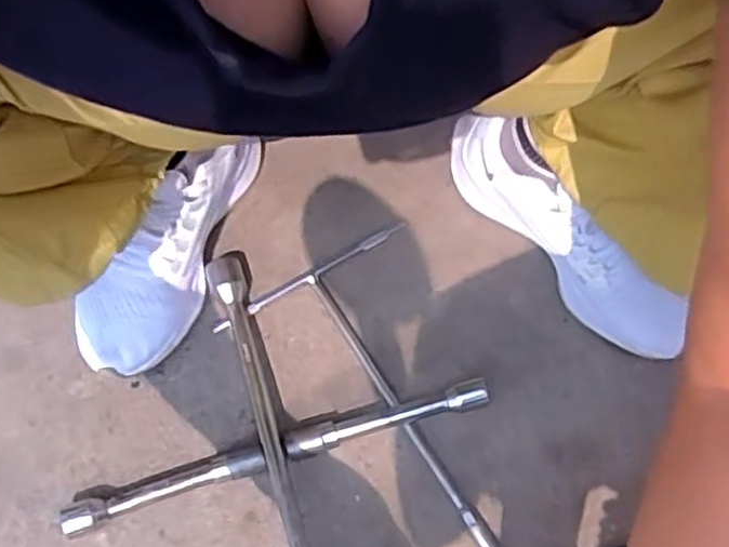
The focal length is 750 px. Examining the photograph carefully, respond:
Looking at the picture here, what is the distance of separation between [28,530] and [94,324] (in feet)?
0.560

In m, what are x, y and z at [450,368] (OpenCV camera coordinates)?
(0.071, 0.081, 0.618)

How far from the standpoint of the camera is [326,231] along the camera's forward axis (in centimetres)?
67.2

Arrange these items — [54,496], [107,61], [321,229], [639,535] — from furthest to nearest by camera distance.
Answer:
1. [321,229]
2. [54,496]
3. [639,535]
4. [107,61]

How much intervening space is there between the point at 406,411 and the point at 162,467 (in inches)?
8.00

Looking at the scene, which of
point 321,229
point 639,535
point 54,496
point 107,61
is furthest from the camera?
point 321,229

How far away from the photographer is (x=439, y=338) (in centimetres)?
63.6

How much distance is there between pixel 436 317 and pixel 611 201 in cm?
18.7

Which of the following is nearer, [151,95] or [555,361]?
[151,95]

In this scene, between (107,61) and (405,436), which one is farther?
(405,436)

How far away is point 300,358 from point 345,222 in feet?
0.432

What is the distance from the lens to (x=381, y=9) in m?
0.238

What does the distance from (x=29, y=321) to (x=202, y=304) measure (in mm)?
149

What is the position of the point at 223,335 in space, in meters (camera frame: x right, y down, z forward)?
(-0.121, 0.055, 0.633)

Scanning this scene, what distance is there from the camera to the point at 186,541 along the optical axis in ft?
1.833

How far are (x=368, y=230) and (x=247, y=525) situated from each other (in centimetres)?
27.7

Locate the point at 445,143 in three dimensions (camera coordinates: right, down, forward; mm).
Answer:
(71, -112, 700)

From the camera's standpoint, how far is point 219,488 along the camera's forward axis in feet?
1.880

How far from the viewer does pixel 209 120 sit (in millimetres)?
284

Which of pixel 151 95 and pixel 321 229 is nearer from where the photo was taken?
pixel 151 95

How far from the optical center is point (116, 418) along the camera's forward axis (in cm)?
60.2

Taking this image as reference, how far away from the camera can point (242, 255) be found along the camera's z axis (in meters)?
0.658

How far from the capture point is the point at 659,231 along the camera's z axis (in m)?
0.478
